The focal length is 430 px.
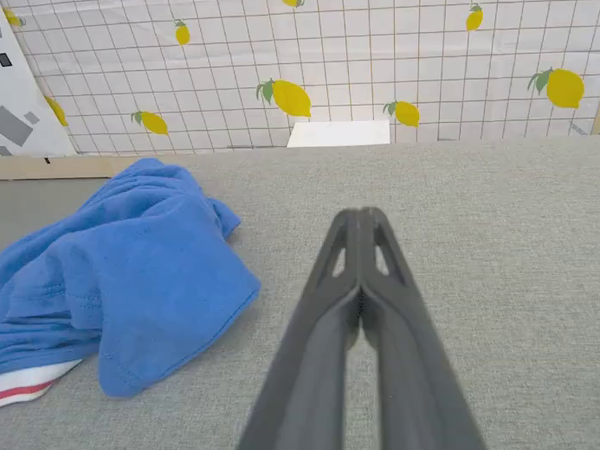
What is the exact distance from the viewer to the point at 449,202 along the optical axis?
0.339 meters

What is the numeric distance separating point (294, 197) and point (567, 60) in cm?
70.2

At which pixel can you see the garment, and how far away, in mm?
[111,288], 241 mm

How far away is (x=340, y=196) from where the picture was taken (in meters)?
0.371

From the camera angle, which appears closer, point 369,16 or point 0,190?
point 369,16

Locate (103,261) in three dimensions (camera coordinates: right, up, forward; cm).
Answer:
(-10.7, -2.0, 24.7)

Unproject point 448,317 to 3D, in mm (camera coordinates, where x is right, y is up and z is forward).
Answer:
(90, -56, 258)

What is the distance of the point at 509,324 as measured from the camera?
0.808 feet

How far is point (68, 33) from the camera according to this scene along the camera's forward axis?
2.887ft

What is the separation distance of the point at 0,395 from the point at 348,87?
29.92 inches

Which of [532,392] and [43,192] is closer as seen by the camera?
[532,392]

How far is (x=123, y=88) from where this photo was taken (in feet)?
3.106

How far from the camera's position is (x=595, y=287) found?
25.4 cm

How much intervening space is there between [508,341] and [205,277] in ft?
0.587

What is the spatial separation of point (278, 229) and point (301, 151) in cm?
12.6

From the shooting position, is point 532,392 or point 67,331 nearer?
point 532,392

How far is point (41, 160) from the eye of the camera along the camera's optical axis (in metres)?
1.112

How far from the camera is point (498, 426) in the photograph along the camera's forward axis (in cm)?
20.8
